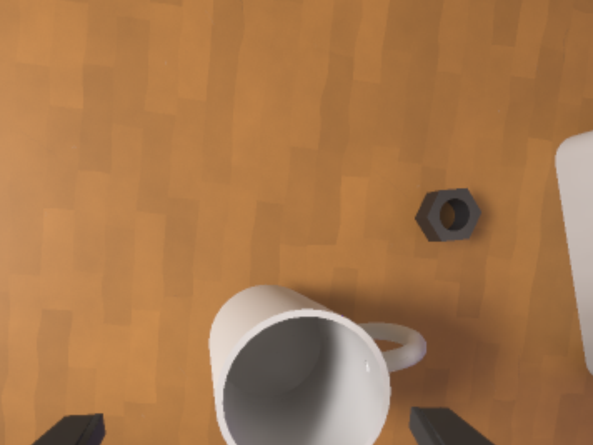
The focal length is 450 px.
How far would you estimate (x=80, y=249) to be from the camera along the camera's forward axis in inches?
10.37

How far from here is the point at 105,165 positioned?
0.883ft

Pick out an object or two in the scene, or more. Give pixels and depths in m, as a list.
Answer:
- mug (302, 382): 0.285 m
- nut (460, 210): 0.309 m

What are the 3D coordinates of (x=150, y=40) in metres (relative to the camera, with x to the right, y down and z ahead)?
(-0.087, -0.105, 0.279)

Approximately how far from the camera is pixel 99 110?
27.0cm

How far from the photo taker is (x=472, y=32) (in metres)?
0.323

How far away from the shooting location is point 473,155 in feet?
1.053

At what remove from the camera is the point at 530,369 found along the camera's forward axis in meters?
0.326

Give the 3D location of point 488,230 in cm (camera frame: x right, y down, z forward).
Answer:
(12.9, 0.8, 32.2)

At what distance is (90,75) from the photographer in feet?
0.886

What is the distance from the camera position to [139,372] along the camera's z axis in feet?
0.876
